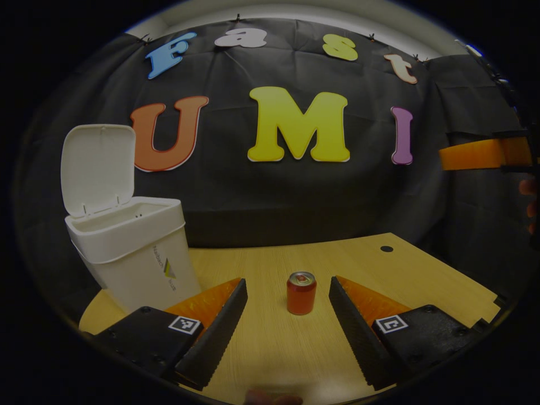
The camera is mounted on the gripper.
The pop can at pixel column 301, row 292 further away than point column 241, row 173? No
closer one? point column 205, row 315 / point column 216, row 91 Point column 205, row 315
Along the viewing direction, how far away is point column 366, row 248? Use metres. Roughly 0.564 m
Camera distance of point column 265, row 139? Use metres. Roughly 0.519 m
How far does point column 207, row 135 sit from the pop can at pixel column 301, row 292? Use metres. Roughly 0.542 m
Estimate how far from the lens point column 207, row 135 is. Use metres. Roughly 0.508 m
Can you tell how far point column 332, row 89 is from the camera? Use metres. Roughly 0.508 m
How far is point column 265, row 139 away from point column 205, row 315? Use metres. Roughly 0.527 m
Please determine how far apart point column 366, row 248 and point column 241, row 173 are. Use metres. Roughly 0.524 m
